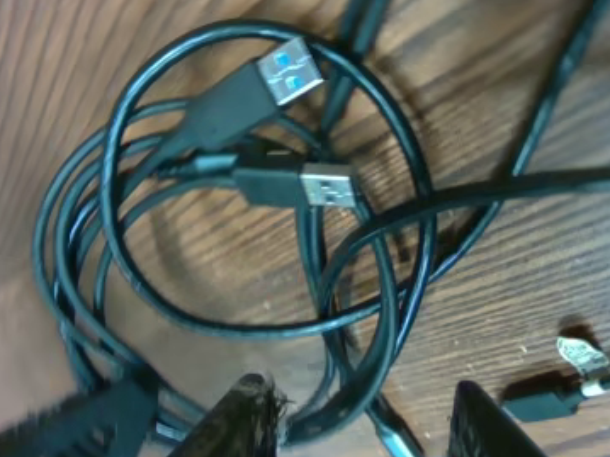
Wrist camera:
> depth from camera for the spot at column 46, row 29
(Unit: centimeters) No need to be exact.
19 centimeters.
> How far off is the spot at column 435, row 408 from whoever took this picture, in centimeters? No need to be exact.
20 centimeters.
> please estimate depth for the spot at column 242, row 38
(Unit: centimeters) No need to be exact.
14 centimeters.
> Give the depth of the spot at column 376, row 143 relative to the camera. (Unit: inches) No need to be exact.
6 inches.
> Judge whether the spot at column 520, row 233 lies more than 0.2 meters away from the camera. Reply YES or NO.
NO.
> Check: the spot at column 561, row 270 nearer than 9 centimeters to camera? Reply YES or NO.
NO.
